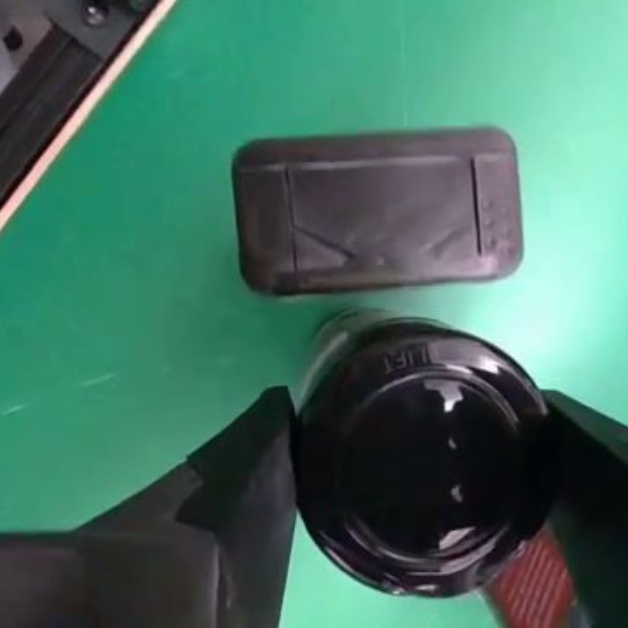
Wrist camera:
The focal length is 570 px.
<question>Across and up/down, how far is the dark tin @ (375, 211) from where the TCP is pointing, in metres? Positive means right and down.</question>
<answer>(-0.009, -0.037)</answer>
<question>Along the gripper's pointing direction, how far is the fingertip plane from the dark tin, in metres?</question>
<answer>0.009</answer>
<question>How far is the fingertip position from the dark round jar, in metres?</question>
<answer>0.019</answer>
